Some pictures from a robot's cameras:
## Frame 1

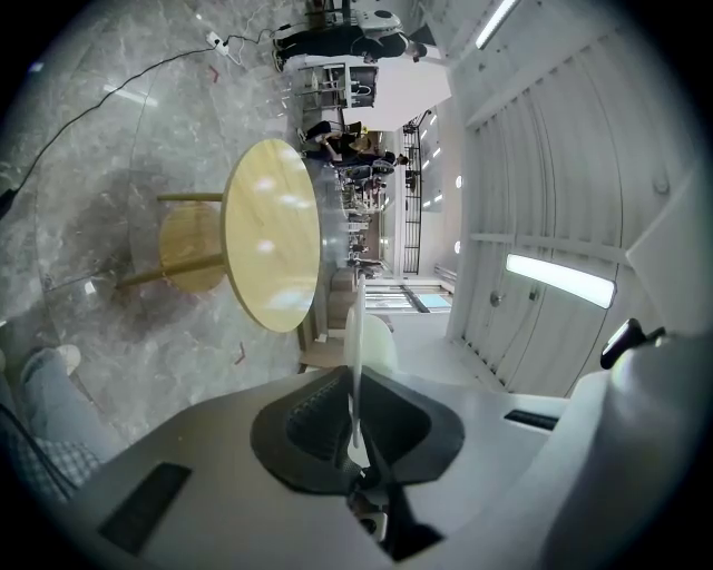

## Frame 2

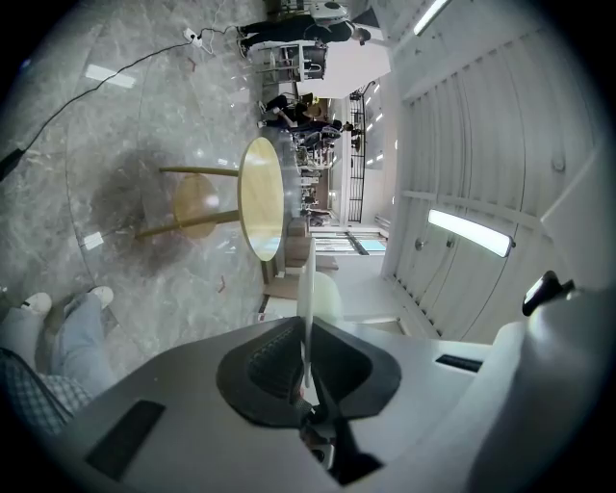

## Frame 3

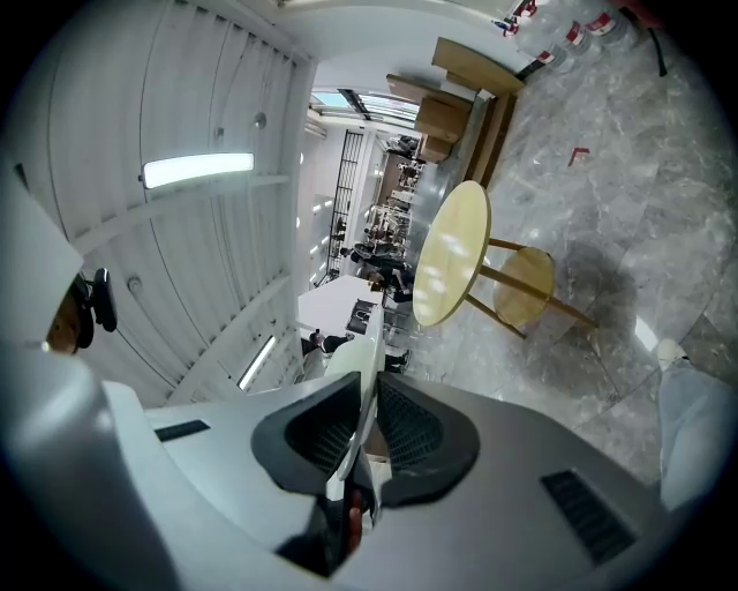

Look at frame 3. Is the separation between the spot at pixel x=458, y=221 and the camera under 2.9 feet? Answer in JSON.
{"estimate": true}
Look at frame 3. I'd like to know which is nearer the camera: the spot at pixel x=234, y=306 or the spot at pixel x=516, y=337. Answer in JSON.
{"estimate": "spot at pixel x=516, y=337"}
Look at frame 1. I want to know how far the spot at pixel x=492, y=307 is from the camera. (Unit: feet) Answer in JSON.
{"estimate_ft": 6.4}
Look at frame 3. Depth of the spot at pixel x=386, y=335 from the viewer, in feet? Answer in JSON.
{"estimate_ft": 13.0}
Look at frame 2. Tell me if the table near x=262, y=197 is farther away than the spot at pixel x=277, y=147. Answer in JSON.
{"estimate": false}
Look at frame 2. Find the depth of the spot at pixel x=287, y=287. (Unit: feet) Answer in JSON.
{"estimate_ft": 9.2}
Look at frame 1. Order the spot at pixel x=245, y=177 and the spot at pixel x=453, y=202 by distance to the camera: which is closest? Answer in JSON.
{"estimate": "spot at pixel x=245, y=177"}
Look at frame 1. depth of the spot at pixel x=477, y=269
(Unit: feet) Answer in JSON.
{"estimate_ft": 7.5}
